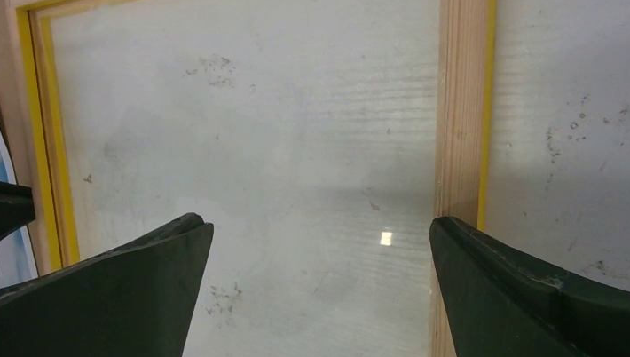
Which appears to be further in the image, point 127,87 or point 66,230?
point 66,230

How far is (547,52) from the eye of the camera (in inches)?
5.54

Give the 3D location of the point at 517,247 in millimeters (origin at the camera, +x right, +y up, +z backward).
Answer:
(84, -29, -157)

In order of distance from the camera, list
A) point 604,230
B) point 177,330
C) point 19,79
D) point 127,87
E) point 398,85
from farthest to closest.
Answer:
point 19,79, point 127,87, point 398,85, point 604,230, point 177,330

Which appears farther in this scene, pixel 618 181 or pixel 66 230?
pixel 66 230

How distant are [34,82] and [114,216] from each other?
12.2cm

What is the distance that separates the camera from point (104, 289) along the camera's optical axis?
3.24 inches

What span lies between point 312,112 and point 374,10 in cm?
5.6

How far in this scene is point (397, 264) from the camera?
18.5 centimetres

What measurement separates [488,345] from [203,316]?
209mm

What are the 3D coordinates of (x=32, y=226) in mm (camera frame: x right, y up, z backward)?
(-255, -44, -351)

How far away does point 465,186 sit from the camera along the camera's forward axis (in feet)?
0.508

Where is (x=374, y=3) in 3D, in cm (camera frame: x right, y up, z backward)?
(2.6, 7.8, -17.0)

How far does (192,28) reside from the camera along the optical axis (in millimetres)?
224

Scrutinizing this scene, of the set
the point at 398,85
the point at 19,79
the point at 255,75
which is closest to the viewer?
the point at 398,85

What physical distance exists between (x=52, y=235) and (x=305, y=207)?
0.776 feet

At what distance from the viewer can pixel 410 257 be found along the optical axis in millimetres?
181

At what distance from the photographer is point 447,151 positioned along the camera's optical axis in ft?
0.512

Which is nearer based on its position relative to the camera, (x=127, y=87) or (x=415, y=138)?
(x=415, y=138)

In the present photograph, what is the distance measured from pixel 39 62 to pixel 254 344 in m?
0.265

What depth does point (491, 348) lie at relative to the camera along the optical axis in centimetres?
9.6

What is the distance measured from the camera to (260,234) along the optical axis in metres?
0.225

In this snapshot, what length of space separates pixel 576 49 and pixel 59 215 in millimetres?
361
